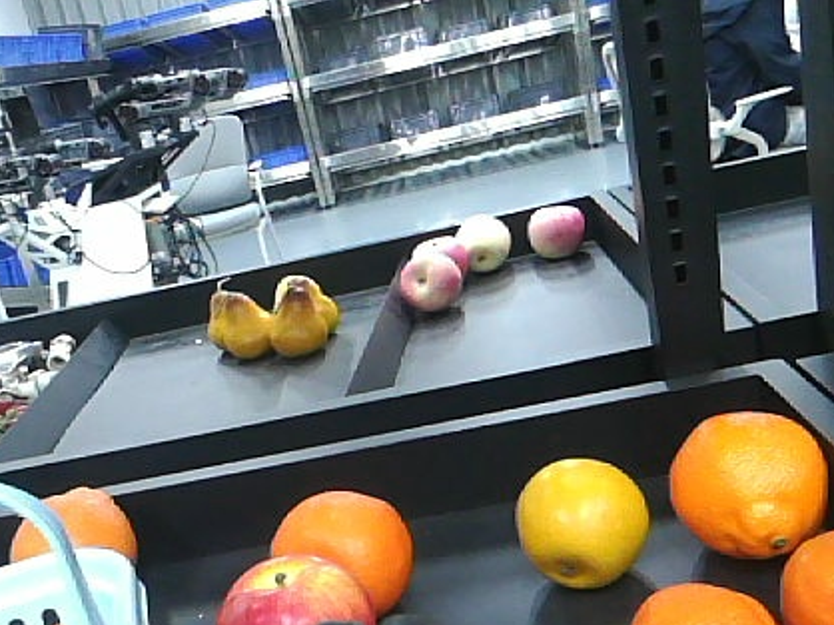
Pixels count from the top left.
Query: the spot where the red apple at <282, 598> is: what camera-relative move (left/right, up/down, forward/back) gets the lemon at <579, 508> there? Measure in inches. A rough figure will do. Positive means right and down and forward.
Result: (-7, 2, -3)
Query: Check this for me: is the lemon narrower than 7.2in? (yes/no)
Result: yes
